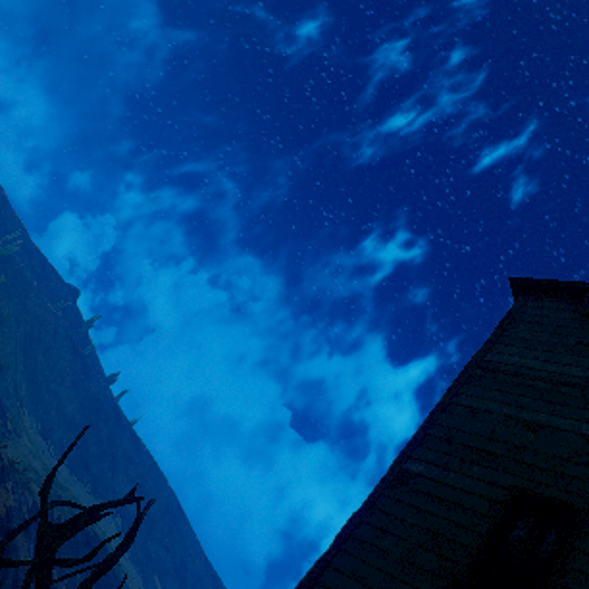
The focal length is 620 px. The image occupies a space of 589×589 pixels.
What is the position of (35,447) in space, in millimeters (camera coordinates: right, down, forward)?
(-22629, 13118, 59536)

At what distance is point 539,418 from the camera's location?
25.9 ft

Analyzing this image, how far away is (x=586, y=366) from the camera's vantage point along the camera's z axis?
8.33m

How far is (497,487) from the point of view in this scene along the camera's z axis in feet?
23.9

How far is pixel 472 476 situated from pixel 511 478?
46 cm

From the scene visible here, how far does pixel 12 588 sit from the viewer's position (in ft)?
101

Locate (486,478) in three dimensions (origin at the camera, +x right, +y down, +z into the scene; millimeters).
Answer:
(2339, 2140, 7443)

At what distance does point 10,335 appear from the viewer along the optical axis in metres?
62.5

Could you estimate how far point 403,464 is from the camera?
8.12 metres

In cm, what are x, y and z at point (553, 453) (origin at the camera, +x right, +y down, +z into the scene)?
(314, 185, 735)

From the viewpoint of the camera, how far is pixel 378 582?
271 inches

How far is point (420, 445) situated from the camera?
8.31 metres

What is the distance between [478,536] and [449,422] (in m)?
1.83

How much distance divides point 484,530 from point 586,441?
1.69 metres

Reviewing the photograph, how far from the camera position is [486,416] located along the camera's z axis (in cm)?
831

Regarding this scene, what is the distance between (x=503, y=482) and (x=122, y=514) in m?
82.3
